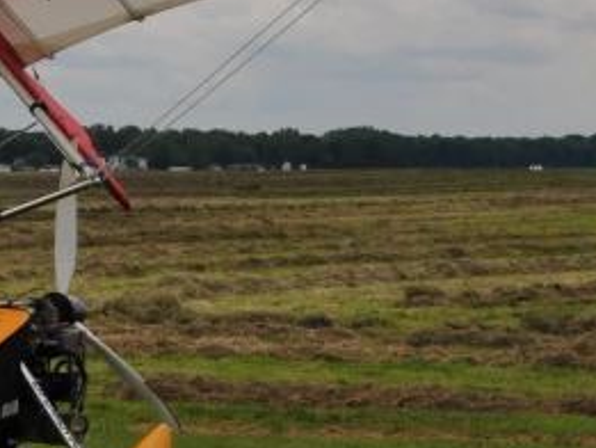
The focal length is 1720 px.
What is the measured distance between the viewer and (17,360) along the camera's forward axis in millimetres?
10326

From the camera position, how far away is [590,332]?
2502 centimetres

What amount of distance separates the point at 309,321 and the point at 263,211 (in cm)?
3835

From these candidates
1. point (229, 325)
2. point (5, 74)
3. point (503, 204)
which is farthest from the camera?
point (503, 204)

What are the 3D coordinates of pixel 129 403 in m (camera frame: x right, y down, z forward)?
(-1.83, 1.94, 18.61)

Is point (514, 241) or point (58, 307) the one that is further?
point (514, 241)

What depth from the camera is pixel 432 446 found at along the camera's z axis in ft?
52.2

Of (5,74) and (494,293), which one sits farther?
(494,293)

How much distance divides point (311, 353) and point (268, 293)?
9.62 metres

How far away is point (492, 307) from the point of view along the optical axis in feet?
97.2

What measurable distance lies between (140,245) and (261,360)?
22.6m

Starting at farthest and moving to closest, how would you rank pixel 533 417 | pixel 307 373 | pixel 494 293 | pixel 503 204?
pixel 503 204, pixel 494 293, pixel 307 373, pixel 533 417

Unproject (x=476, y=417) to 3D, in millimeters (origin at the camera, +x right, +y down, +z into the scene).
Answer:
(1793, 1959, 17831)

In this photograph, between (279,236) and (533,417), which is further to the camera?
(279,236)

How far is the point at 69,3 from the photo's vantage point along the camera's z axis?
1160 cm

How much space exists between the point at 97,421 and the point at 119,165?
24.0ft

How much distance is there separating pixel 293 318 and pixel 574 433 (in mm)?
10823

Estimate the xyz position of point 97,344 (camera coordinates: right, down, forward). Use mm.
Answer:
(-1245, 745, 10640)

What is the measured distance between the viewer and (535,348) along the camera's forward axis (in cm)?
2350

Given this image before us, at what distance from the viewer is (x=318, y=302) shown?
30965mm

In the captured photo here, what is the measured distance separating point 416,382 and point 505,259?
19997 millimetres

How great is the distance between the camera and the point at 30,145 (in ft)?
42.3

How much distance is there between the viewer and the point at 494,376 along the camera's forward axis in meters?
21.2
